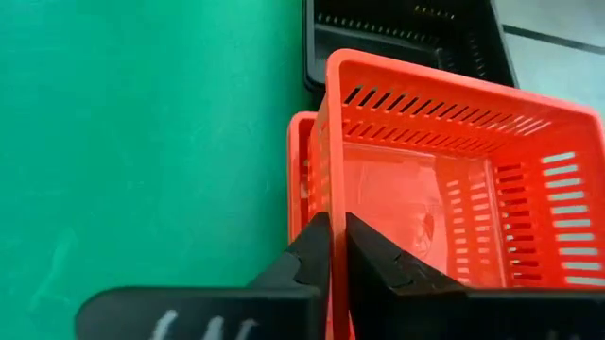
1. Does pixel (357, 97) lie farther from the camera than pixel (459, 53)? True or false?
false
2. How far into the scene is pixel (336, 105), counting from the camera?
10.5 cm
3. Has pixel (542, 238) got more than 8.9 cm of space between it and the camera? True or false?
true
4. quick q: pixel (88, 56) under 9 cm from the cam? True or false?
false
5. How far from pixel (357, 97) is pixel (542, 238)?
13.5 cm
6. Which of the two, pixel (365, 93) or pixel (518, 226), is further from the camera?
pixel (518, 226)
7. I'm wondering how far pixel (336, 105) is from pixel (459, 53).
21.0 cm
